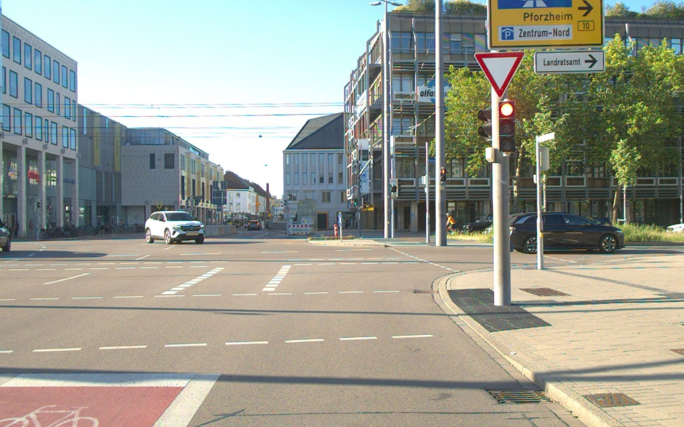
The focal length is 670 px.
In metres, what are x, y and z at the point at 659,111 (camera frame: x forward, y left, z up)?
(56.38, -26.95, 8.27)

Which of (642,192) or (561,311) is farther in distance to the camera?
(642,192)

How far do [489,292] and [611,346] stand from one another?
557 centimetres

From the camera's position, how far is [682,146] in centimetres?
6846

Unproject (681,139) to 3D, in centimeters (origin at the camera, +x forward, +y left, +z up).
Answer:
(6951, -3564, 736)

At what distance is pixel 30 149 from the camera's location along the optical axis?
73120 mm

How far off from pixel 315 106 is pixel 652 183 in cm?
4734

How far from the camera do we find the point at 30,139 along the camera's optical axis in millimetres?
73256

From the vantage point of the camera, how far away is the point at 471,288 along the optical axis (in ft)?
44.9

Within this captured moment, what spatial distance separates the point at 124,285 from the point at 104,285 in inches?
16.1

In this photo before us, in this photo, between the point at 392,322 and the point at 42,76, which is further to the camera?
the point at 42,76

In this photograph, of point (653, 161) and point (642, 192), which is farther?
point (642, 192)

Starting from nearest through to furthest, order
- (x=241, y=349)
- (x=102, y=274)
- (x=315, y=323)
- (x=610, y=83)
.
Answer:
(x=241, y=349), (x=315, y=323), (x=102, y=274), (x=610, y=83)

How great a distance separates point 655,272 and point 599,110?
187 ft

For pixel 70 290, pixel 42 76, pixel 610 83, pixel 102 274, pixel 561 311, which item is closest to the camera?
pixel 561 311

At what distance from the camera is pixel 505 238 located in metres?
25.4

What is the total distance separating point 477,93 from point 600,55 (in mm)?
46050

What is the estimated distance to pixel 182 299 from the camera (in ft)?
39.6

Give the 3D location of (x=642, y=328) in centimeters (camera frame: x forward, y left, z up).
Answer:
(838, -380, -139)

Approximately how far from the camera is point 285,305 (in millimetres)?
11228

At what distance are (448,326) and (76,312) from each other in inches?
221

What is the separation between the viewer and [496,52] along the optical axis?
11.2 m

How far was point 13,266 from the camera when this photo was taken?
20.5m
